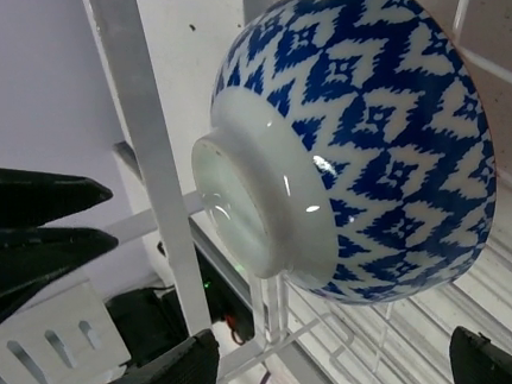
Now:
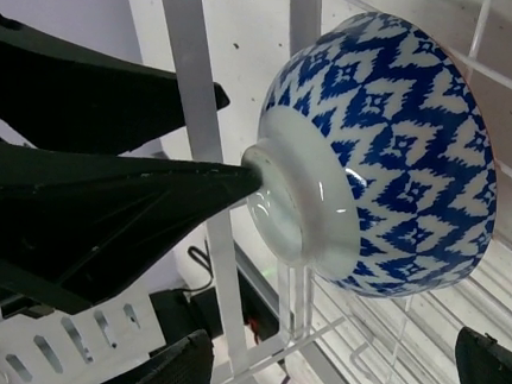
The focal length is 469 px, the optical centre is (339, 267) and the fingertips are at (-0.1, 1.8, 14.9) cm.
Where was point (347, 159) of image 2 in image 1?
[313, 141]
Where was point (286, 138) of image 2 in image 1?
[240, 125]
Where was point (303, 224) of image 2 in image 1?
[269, 226]
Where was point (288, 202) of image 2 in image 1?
[248, 201]
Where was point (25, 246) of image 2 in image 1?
out of view
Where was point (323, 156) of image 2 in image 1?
[285, 141]
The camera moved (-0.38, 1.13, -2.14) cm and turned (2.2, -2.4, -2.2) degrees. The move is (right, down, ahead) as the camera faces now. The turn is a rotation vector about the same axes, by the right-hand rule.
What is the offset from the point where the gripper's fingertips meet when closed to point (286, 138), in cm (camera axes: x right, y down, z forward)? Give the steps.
In image 1: (240, 125)
Lens distortion: small
Corrected for the turn = (240, 125) rotated by (-2.2, 2.4, 2.2) degrees = (266, 142)
Disparity in x = 266 − 286 = -20 px
Pixels from centre = 266 − 339 = -73 px
Depth = (focal length × move right − pixels from centre × move ahead) ÷ disparity = (469 × (-0.38) − (-73) × (-2.14)) ÷ (-20) = (-178.22 − 156.22) ÷ (-20) = -334.44 ÷ (-20) = 16.7 cm
Right of the camera = (x − centre x) × depth ÷ focal length = (286 − 339) × 16.7 ÷ 469 = -1.9 cm
Down from the camera = (y − centre y) × depth ÷ focal length = (138 − 267) × 16.7 ÷ 469 = -4.6 cm
Offset = (right, down, depth) − fingertips = (-1.9, -4.6, 16.7) − (-0.1, 1.8, 14.9) = (-1.8, -6.4, 1.8) cm
Would the fingertips close on that exact spot? no
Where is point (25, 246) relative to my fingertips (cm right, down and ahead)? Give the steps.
In image 1: out of view, so can't triangulate
Depth ≈ 14.6 cm
Right of the camera = (x − centre x) × depth ÷ focal length = (25 − 339) × 14.6 ÷ 469 = -9.8 cm
Down from the camera = (y − centre y) × depth ÷ focal length = (246 − 267) × 14.6 ÷ 469 = -0.7 cm
Offset = (right, down, depth) − fingertips = (-9.8, -0.7, 14.6) − (-0.1, 1.8, 14.9) = (-9.7, -2.5, -0.3) cm
Would the fingertips close on that exact spot? no
